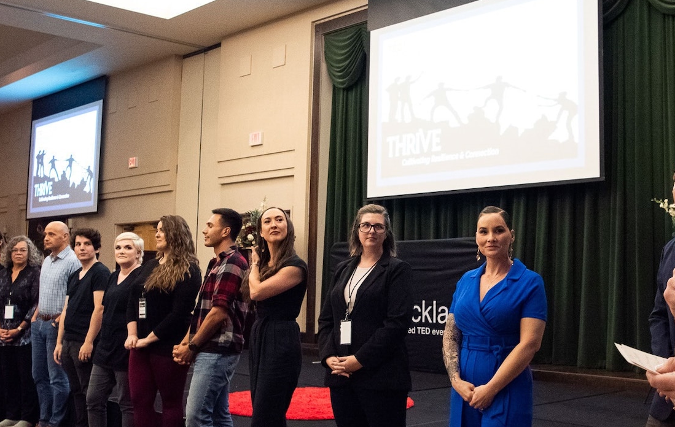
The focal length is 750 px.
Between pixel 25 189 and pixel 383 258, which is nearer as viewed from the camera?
pixel 383 258

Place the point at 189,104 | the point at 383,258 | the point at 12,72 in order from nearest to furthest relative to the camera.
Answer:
the point at 383,258 → the point at 189,104 → the point at 12,72

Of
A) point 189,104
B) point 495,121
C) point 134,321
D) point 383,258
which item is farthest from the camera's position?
point 189,104

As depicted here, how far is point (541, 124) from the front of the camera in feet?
21.6

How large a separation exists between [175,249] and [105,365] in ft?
2.95

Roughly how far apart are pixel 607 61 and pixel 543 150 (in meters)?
0.95

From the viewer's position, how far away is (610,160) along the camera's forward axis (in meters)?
6.32

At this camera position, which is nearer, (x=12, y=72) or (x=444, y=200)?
(x=444, y=200)

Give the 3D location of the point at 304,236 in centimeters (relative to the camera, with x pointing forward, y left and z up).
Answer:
(913, 37, -28)

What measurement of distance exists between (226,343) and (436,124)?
424 cm

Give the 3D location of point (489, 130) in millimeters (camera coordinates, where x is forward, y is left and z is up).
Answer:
(7022, -1452, 788)

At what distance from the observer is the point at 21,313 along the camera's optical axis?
577cm

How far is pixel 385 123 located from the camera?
26.6 feet

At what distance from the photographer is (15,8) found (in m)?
10.1

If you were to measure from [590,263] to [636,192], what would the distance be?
2.46 ft

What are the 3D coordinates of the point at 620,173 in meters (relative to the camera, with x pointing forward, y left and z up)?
(6.25, -2.45, 0.35)

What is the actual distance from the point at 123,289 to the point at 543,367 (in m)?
3.84

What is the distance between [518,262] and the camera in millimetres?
2650

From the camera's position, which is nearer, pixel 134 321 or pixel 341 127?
pixel 134 321

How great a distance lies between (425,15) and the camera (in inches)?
306

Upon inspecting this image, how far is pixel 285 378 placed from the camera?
138 inches

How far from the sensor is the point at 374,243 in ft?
10.6

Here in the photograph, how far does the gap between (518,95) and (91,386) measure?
432 cm
